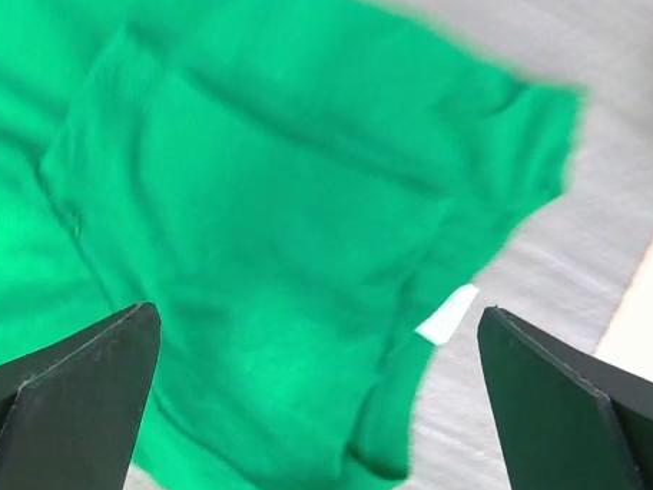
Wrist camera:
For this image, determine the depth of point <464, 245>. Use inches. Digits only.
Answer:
10.5
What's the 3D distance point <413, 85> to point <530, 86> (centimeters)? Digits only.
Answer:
5.2
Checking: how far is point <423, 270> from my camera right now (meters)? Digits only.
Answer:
0.266
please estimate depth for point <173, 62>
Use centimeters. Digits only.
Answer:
24.4
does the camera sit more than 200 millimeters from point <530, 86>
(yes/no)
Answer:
yes
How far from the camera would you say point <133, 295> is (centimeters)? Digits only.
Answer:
25.0
